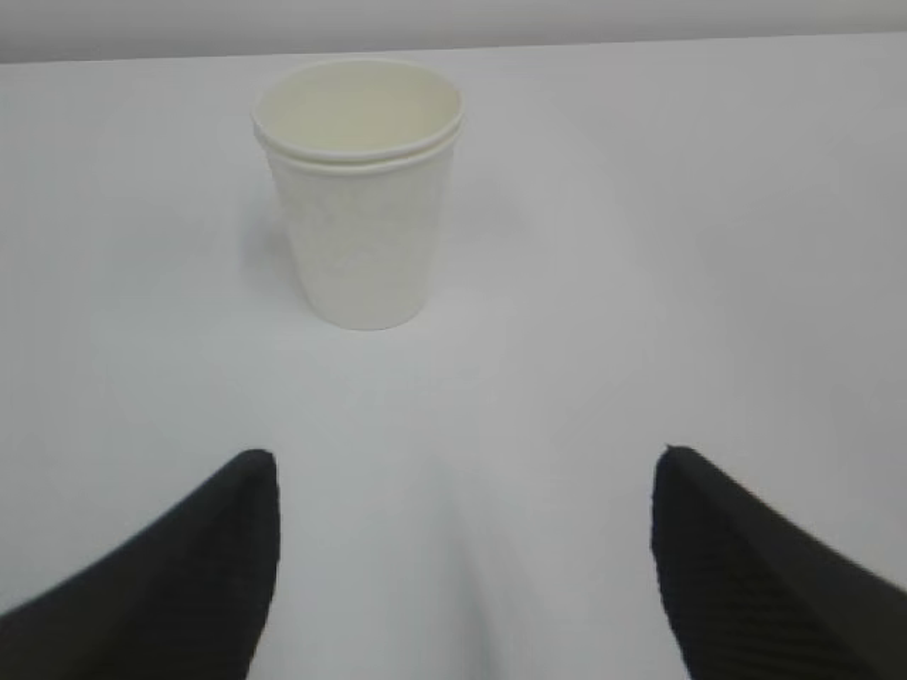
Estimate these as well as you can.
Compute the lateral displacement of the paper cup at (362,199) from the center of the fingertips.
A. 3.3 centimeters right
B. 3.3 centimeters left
B

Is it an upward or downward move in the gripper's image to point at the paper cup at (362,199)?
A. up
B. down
A

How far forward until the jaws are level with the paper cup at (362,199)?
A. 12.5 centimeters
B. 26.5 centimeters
A

